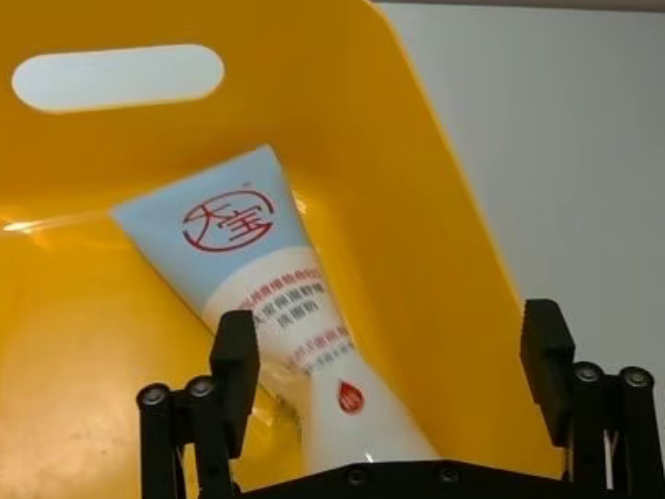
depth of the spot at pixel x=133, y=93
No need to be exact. 35 centimeters.
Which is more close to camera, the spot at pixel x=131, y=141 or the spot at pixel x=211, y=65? The spot at pixel x=131, y=141.
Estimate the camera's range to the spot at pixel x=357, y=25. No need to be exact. 26 centimeters.
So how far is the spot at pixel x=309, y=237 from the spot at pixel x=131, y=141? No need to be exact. 9 centimeters.
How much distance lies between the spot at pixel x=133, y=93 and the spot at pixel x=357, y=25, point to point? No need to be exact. 15 centimeters.
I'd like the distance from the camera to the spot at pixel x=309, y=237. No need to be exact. 31 centimeters.
